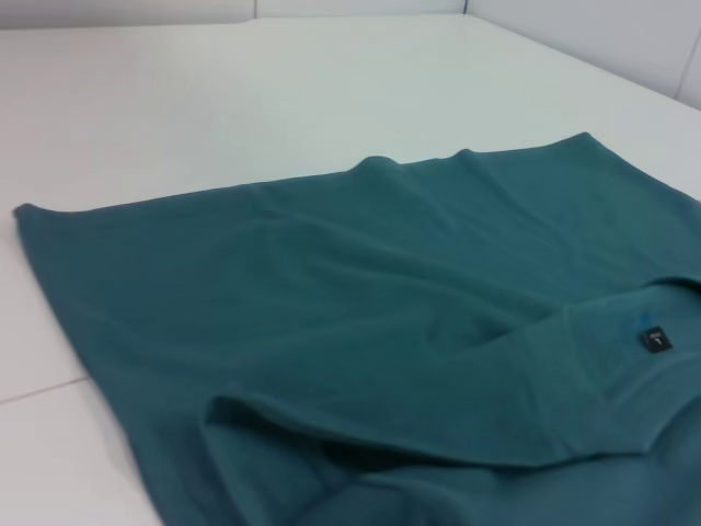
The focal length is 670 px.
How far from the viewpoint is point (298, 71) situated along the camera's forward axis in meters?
0.75

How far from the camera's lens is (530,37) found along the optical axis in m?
1.02

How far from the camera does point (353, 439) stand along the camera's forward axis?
1.011 ft

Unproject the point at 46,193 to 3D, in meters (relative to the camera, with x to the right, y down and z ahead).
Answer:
(-0.204, -0.051, 0.462)

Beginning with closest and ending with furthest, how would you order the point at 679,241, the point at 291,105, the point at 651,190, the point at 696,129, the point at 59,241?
the point at 59,241, the point at 679,241, the point at 651,190, the point at 291,105, the point at 696,129

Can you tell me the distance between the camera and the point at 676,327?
1.378 feet

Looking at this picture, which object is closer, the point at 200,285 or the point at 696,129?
the point at 200,285

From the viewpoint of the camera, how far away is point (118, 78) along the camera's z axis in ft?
2.17

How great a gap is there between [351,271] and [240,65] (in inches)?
16.03

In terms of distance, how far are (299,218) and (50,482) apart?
0.25 m

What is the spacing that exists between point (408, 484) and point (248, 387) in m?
0.09

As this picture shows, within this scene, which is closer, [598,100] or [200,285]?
[200,285]

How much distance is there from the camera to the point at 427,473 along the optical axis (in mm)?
298

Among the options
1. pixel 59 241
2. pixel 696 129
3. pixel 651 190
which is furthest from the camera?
pixel 696 129

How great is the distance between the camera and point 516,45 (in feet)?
3.18

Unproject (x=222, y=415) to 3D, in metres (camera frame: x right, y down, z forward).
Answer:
(-0.056, 0.069, 0.312)

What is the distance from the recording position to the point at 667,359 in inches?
15.34

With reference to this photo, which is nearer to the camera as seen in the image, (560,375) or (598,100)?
(560,375)

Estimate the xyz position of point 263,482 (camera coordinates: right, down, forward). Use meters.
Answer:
(-0.034, 0.092, 0.285)

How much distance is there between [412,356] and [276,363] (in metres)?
0.07

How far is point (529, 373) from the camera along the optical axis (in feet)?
1.19

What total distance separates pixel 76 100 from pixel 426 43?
0.50 meters

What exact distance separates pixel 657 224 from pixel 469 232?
0.533 ft
